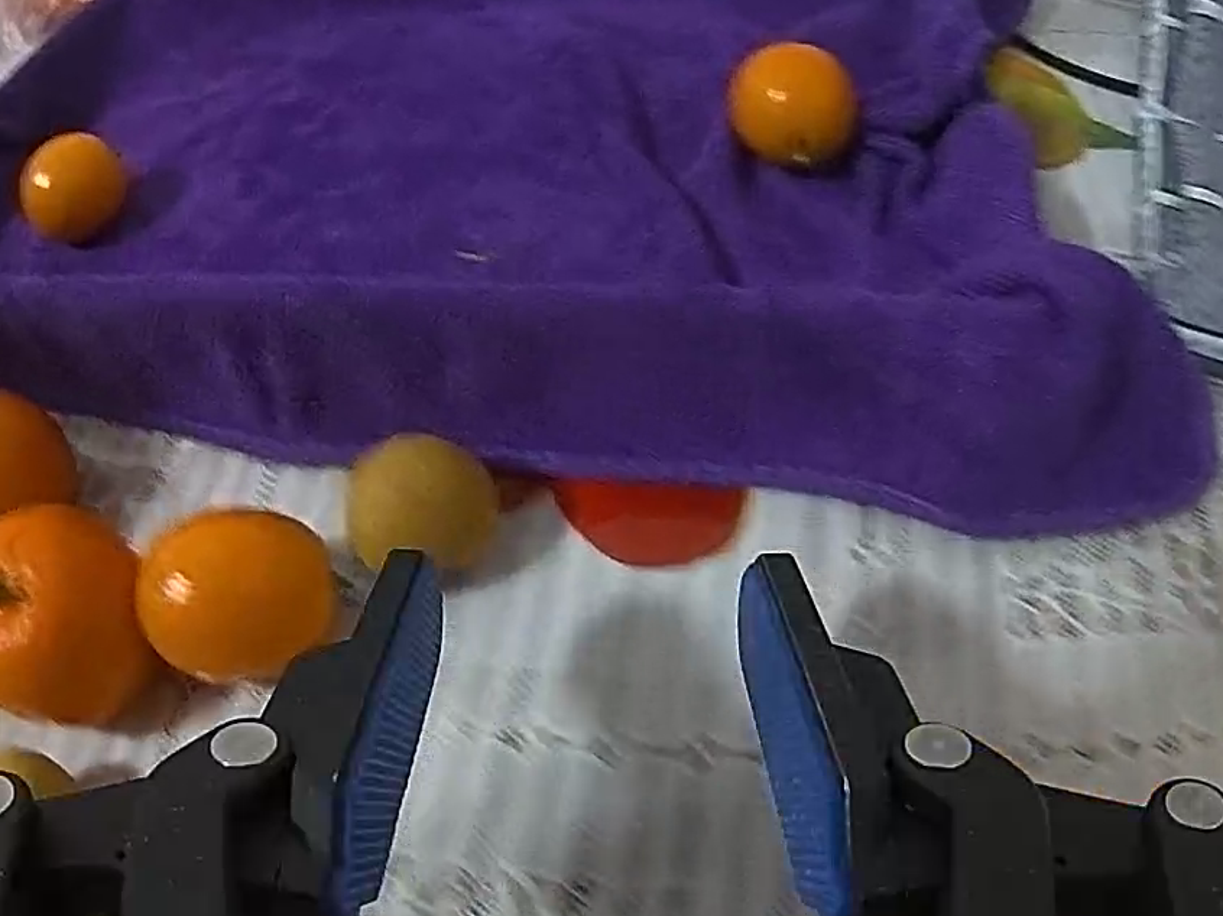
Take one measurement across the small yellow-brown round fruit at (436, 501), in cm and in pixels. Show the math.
Physical span ≈ 2.7 cm
Opposite edges: (347, 500), (499, 503)
Span in the image = √((499 − 347)² + (503 − 500)²) = 152 px
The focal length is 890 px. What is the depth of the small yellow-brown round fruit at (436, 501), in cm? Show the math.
Depth = focal length × physical span / span in the image = 890 × 2.7 / 152 = 15.8 cm
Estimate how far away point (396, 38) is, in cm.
30.6
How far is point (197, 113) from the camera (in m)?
0.290
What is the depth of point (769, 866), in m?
0.116
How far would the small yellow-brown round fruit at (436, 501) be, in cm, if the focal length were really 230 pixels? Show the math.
Depth = focal length × physical span / span in the image = 230 × 2.7 / 152 = 4.1 cm
